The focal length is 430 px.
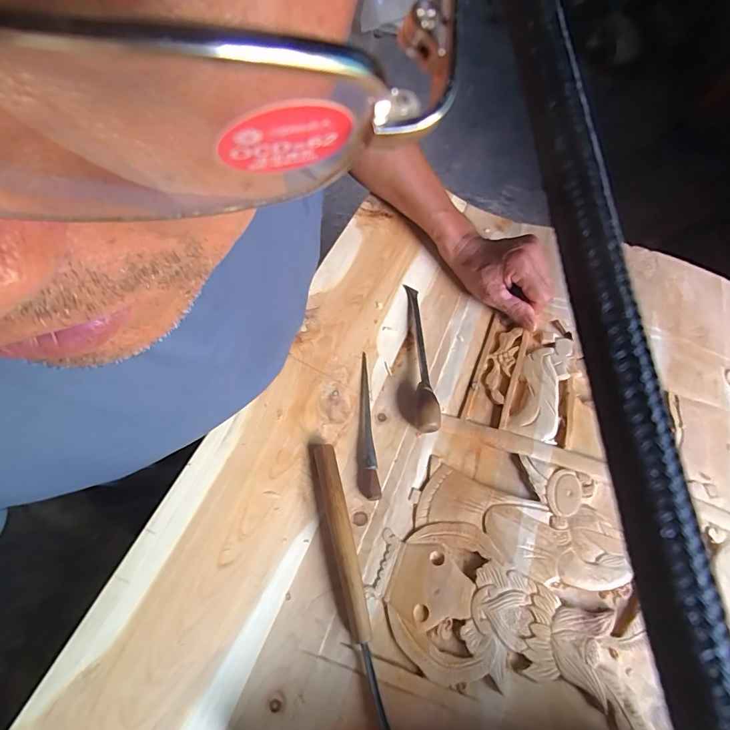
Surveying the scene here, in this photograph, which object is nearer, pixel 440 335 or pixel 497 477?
pixel 497 477

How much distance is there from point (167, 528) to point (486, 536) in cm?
26.9

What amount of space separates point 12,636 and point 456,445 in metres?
0.805

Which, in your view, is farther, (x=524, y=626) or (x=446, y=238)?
(x=446, y=238)

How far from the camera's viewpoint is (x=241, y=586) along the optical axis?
0.345 m

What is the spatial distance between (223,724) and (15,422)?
0.258m

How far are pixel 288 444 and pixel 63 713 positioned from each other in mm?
236

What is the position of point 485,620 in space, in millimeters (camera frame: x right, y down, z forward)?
(95, 202, 337)

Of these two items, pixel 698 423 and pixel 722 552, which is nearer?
pixel 722 552

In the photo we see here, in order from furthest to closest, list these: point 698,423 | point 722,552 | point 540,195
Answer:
point 540,195, point 698,423, point 722,552

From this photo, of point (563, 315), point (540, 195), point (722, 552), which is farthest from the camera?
point (540, 195)

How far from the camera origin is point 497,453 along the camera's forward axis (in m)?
0.422

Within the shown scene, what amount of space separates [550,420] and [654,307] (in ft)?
0.690

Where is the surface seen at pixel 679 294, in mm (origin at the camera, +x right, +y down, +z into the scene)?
(384, -86, 520)

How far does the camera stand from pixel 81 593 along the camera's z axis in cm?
75.1

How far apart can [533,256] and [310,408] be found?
29.9 centimetres

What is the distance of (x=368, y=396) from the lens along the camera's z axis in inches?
17.70

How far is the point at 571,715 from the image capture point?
0.306 meters

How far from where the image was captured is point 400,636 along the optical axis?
340 millimetres

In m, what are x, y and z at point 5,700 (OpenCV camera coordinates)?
(-0.550, 0.512, 0.652)

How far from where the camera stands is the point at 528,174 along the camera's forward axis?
4.709 ft

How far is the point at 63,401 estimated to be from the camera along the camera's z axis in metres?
0.228

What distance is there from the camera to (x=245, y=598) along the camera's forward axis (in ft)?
1.122
